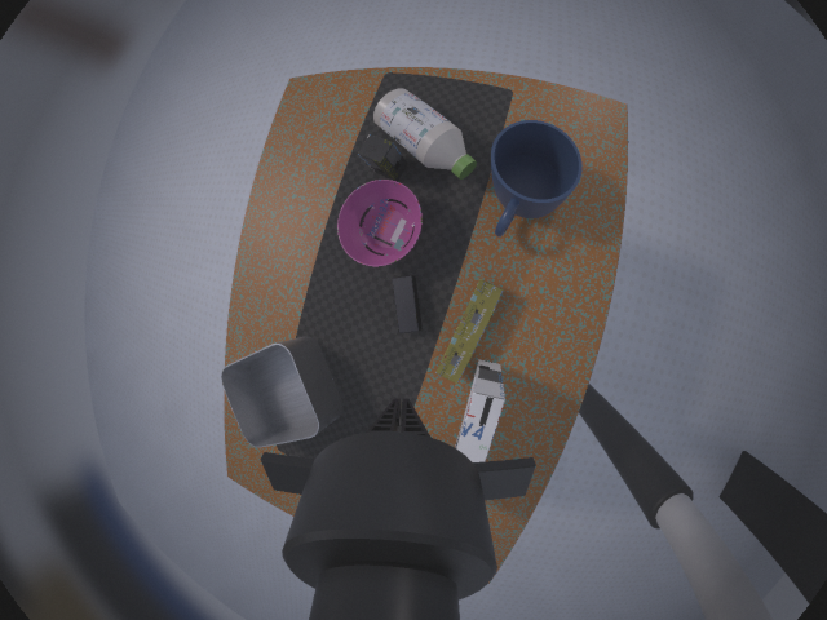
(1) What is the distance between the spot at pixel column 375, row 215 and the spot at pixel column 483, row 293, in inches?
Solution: Approx. 7.0 inches
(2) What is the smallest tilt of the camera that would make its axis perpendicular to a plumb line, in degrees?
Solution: Approx. 76°
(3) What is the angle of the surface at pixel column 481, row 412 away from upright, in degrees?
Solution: Approx. 90°
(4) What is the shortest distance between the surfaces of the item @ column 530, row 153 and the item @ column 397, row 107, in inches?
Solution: Approx. 0.8 inches
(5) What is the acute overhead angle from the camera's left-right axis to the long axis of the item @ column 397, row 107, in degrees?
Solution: Approx. 48°
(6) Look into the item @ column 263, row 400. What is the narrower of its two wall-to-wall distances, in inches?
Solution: Approx. 5.2 inches
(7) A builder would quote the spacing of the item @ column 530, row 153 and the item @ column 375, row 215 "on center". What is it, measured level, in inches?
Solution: Approx. 7.6 inches
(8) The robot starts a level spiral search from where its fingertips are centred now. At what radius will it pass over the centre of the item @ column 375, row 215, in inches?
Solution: Approx. 6.7 inches
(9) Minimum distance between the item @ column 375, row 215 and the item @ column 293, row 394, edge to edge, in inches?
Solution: Approx. 5.5 inches
